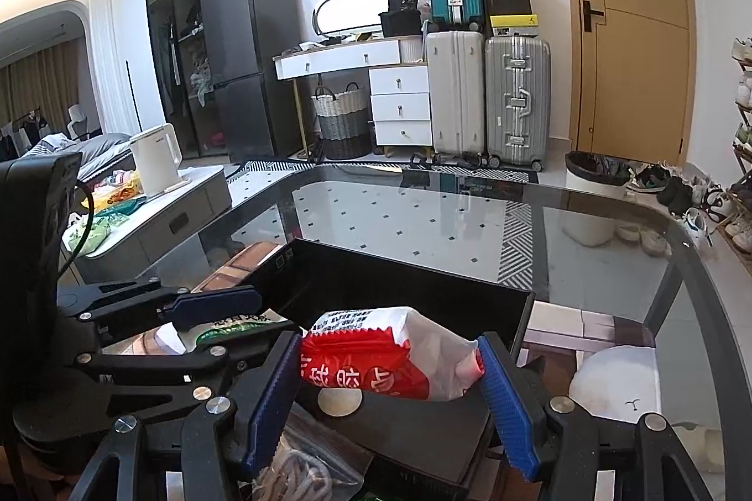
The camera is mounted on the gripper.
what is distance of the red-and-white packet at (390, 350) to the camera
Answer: About 9.6 cm.
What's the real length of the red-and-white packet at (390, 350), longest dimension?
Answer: It's about 5.7 cm long.
